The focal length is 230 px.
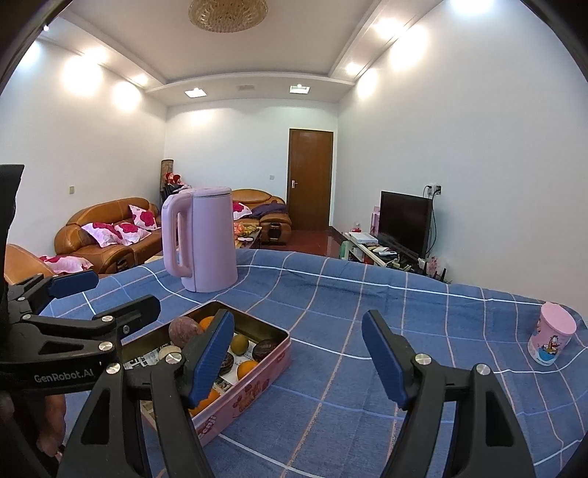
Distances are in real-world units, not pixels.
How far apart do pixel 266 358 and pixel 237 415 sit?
0.07 meters

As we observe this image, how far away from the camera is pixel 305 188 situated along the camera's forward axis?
4322mm

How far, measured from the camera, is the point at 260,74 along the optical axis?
108.16 inches

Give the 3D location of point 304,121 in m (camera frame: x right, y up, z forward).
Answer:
(0.151, 2.606, 3.938)

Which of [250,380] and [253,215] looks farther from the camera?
[253,215]

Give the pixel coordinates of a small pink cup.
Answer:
(551, 338)

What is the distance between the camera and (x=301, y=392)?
22.9cm

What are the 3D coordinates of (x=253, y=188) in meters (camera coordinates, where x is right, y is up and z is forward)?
(-0.823, 1.236, 4.180)

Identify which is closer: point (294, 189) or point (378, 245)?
point (378, 245)

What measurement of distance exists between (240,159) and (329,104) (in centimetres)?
214.7

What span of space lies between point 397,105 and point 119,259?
3118 mm

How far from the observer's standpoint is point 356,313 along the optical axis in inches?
15.48

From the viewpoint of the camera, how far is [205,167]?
3.95m

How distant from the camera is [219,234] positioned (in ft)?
1.46

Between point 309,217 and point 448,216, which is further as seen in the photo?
point 309,217

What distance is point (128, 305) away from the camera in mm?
106

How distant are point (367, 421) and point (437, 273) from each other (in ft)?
4.79

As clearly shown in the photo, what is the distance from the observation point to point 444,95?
112.3 cm

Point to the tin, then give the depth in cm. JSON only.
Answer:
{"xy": [256, 382], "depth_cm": 21.1}
